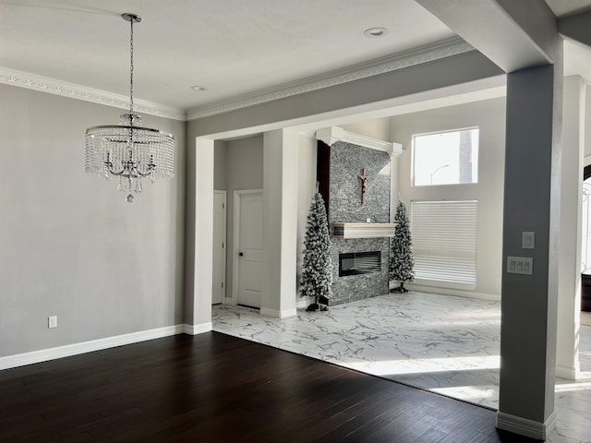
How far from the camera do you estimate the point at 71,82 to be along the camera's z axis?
461 cm

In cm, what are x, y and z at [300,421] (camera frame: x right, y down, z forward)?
(4, 149, 327)

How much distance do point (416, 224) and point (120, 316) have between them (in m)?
6.36

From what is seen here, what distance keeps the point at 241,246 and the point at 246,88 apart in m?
3.50

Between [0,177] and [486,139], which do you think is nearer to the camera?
[0,177]

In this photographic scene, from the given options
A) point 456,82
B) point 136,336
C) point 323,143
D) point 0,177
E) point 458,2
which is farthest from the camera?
point 323,143

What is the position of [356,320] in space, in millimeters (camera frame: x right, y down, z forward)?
(917, 1482, 6570)

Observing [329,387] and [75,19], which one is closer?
[75,19]

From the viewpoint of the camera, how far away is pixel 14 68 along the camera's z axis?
4.20m

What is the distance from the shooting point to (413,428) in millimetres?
3150

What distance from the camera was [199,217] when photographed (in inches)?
227

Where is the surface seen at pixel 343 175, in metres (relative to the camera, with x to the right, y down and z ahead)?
(0.85, -0.81, 7.82)

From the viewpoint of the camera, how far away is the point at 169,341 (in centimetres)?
535

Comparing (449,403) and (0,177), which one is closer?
(449,403)

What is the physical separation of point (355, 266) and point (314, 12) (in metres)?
5.86

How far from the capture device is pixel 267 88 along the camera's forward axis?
4.64m

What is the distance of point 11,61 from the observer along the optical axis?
3990 millimetres

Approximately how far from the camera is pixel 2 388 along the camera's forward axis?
384 cm

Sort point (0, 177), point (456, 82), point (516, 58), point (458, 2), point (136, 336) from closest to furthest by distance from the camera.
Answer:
point (458, 2) < point (516, 58) < point (456, 82) < point (0, 177) < point (136, 336)

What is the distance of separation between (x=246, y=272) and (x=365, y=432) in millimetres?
4688

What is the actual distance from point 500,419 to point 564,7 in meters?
2.80

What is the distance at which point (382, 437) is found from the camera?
119 inches

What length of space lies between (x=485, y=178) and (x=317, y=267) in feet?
12.8
